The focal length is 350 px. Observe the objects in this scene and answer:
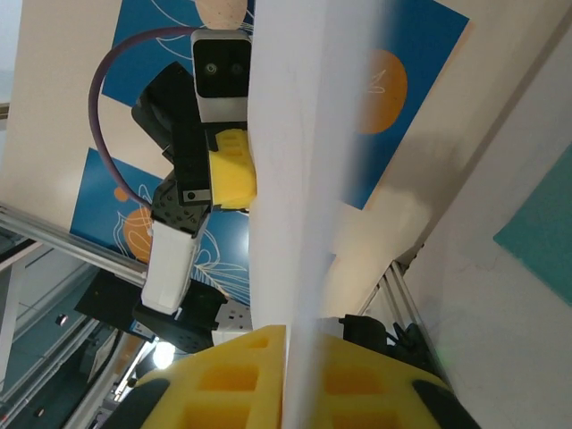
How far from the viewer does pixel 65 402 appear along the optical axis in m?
4.606

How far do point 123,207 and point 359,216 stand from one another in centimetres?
55.5

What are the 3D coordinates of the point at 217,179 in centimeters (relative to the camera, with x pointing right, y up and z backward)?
(-4.1, 2.2, -21.5)

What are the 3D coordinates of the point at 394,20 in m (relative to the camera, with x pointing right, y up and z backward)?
(0.204, 0.360, -0.644)

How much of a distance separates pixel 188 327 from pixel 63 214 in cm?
54.9

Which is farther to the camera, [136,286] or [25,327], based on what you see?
[25,327]

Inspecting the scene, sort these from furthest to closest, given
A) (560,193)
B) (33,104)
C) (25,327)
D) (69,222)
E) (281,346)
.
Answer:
(25,327) > (69,222) > (33,104) > (560,193) > (281,346)

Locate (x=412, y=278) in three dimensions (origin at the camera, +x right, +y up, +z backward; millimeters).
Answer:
(260, -129, -710)

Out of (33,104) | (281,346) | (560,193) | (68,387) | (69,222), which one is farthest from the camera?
(68,387)

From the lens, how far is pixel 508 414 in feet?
1.262

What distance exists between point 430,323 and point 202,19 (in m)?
0.695

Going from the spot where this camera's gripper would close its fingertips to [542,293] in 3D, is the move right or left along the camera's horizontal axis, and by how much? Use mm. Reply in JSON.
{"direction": "right", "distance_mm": 300}

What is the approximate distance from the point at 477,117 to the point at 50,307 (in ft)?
17.627

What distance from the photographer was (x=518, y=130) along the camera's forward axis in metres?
0.580

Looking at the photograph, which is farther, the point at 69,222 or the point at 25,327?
the point at 25,327

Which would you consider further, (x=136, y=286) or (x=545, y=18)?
(x=136, y=286)

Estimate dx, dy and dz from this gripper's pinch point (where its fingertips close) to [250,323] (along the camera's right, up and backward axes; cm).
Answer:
(-5.2, -13.1, -43.5)

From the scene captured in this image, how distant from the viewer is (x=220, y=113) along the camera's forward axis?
0.269 metres

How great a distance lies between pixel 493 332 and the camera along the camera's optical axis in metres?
0.450

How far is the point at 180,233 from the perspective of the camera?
1.360ft

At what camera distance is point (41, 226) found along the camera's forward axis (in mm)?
855

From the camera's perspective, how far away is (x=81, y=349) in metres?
5.084

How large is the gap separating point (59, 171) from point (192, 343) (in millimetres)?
555

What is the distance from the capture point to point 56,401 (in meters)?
4.569

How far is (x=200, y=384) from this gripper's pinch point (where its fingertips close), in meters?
0.036

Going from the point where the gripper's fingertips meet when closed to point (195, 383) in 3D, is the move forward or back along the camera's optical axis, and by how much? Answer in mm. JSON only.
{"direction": "back", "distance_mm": 32}

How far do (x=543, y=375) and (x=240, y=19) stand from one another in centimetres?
71.2
